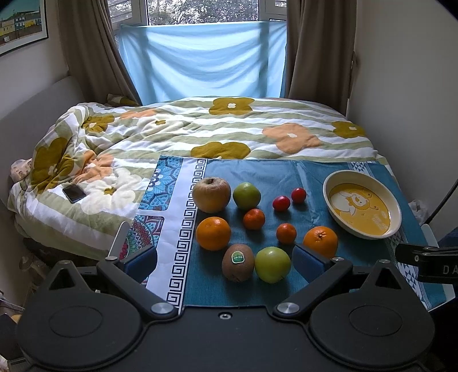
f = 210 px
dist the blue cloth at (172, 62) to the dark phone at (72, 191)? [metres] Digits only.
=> 1.246
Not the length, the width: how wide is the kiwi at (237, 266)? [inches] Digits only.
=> 1.9
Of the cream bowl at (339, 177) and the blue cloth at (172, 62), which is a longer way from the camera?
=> blue cloth
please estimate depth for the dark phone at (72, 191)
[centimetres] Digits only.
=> 75.8
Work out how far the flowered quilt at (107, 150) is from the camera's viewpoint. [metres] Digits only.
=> 0.985
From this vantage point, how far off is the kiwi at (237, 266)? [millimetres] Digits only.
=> 302
